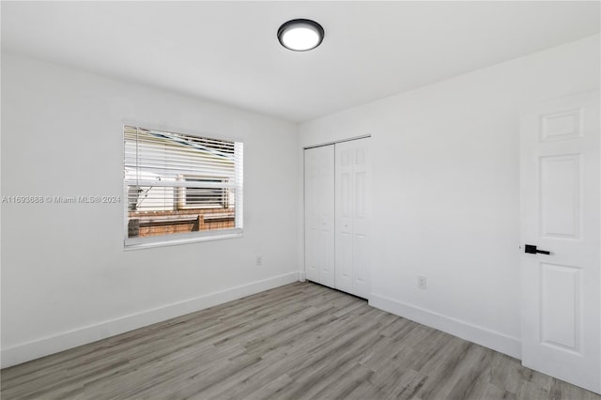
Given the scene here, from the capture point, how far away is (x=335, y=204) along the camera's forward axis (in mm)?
3908

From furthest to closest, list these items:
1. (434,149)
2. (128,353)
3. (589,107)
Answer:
(434,149) > (128,353) > (589,107)

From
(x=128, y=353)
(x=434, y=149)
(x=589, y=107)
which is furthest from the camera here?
(x=434, y=149)

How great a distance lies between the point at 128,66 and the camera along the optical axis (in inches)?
96.0

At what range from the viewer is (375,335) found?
2656mm

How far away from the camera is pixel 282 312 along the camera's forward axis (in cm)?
318

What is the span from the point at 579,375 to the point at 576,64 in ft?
7.66

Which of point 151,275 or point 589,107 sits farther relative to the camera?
point 151,275

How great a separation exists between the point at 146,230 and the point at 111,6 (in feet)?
6.86

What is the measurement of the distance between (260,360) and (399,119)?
2872 millimetres

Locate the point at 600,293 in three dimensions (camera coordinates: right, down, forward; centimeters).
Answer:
(213, 66, 188)

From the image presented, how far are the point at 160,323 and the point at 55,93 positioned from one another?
2.47 m

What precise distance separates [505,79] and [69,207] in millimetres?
4145

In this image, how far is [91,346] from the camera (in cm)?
249

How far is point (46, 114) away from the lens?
2363mm

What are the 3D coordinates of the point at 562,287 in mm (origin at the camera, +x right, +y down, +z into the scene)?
(1999, 671, 2031)

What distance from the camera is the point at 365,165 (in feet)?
11.5

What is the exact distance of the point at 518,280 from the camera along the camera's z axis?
7.52ft

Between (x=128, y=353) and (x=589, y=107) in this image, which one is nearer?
(x=589, y=107)

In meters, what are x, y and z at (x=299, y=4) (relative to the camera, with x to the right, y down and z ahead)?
(-0.01, -1.23, 1.67)

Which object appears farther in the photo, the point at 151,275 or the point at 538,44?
the point at 151,275

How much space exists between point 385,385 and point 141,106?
3.44m

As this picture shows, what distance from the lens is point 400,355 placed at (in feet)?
7.62
